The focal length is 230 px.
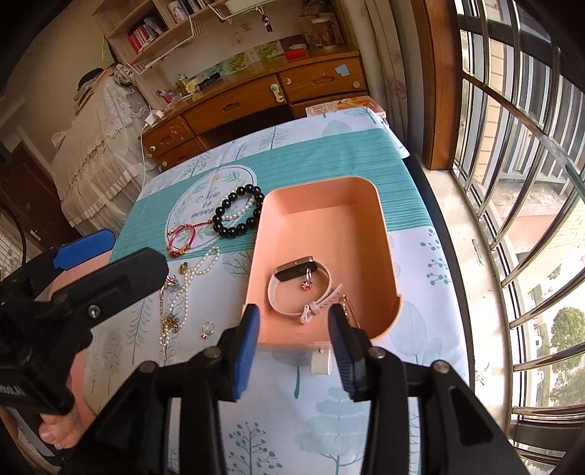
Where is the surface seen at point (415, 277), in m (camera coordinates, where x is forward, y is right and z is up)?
(0.199, 0.122, -0.026)

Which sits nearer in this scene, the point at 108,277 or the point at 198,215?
the point at 108,277

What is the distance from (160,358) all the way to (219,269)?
0.513ft

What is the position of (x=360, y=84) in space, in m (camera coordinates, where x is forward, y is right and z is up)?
(0.683, 0.268, 0.670)

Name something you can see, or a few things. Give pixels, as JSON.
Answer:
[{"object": "tray", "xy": [387, 255]}]

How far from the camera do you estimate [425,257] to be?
20.5cm

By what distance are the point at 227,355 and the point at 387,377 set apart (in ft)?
0.194

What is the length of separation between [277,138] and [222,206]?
206 mm

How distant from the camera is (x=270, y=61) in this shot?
32.07 inches

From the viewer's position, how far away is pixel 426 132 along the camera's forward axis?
60.8 cm

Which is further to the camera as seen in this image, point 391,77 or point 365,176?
point 391,77

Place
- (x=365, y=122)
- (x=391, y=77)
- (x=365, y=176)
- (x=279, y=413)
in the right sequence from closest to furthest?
(x=279, y=413), (x=365, y=176), (x=365, y=122), (x=391, y=77)

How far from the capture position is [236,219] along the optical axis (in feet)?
1.076

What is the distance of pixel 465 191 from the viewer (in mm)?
578

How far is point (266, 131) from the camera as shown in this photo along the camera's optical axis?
1.514 ft

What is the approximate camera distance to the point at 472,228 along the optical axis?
1.746ft

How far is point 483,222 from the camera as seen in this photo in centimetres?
50.4

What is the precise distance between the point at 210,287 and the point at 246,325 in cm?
20.0
